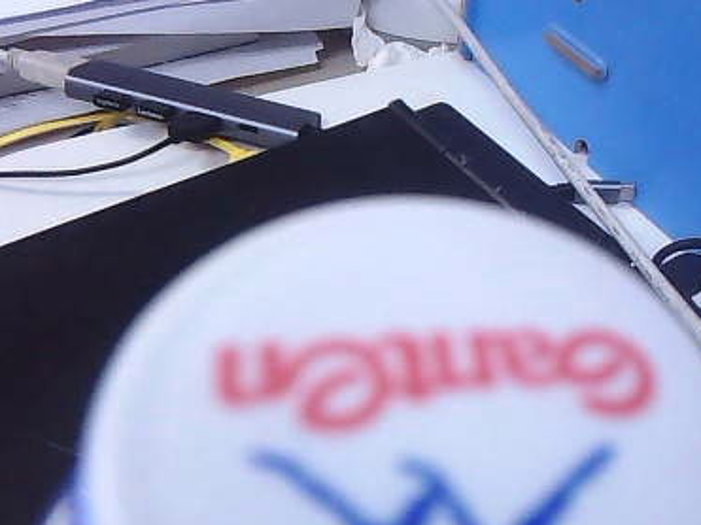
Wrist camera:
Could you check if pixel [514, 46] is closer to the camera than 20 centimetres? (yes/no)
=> no
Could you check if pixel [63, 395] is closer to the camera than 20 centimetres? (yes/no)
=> no
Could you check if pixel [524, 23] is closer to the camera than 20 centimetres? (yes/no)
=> no
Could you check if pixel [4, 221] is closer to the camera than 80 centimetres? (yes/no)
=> yes
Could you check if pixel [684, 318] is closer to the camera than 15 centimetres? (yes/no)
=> no
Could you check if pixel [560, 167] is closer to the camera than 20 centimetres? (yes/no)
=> no
